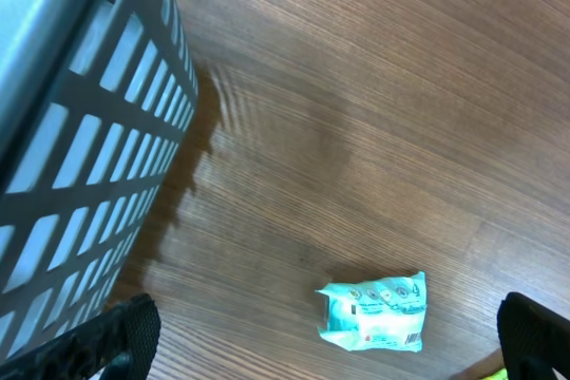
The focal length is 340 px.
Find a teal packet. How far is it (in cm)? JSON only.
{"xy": [375, 316], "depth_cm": 31.2}
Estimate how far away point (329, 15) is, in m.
0.336
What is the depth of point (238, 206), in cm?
32.9
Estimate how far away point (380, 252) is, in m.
0.355
